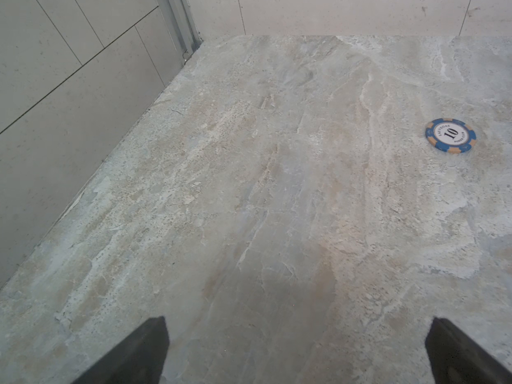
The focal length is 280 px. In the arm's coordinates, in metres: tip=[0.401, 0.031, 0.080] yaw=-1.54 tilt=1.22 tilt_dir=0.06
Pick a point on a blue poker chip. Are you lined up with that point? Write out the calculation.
Blue poker chip: pixel (450, 136)
Where the gripper would land if it went straight down: (307, 377)
Offset right in the image ~ 0.134 m
Offset up in the image ~ 0.160 m
Image right, in the arm's axes = (cos(yaw), sin(yaw)) = (cos(-1.54), sin(-1.54)) = (0.031, -1.000)
Image up, in the arm's axes = (-sin(yaw), cos(yaw)) = (1.000, 0.031)
Move = offset right * image right + offset up * image up = 0.134 * (0.031, -1.000) + 0.160 * (1.000, 0.031) = (0.164, -0.129) m
Target = tip + move = (0.401, 0.031) + (0.164, -0.129) = (0.565, -0.098) m
Distance to move = sqrt(0.164**2 + (-0.129)**2) = 0.209 m
Lined up (within 0.02 m)? 0.209 >= 0.02, so no
